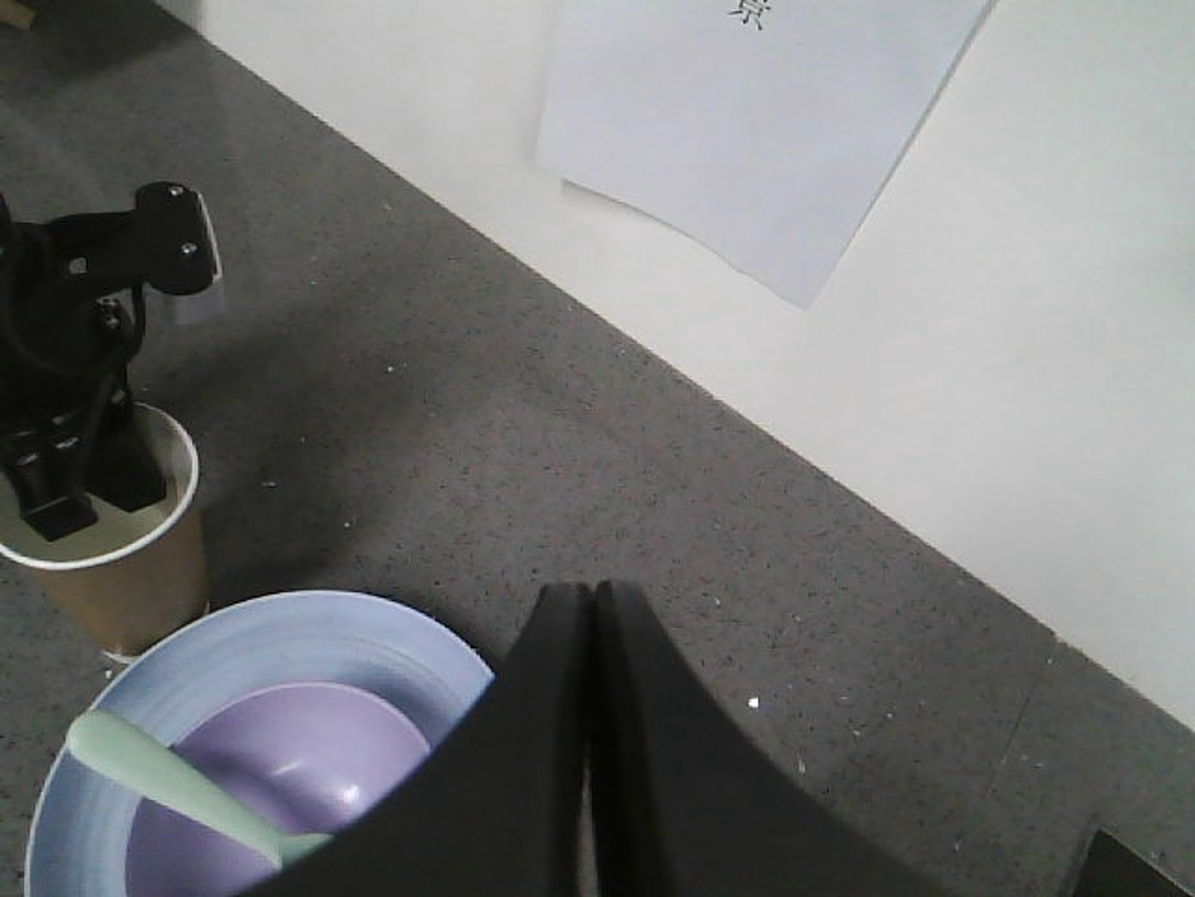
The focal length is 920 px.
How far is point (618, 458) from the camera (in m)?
0.634
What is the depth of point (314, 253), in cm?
70.0
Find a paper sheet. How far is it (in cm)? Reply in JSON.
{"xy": [753, 122], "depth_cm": 53.2}
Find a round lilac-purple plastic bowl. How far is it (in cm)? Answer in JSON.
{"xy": [309, 752], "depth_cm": 45.2}
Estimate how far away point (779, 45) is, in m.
0.498
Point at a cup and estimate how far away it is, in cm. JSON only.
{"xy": [126, 574], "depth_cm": 40.0}
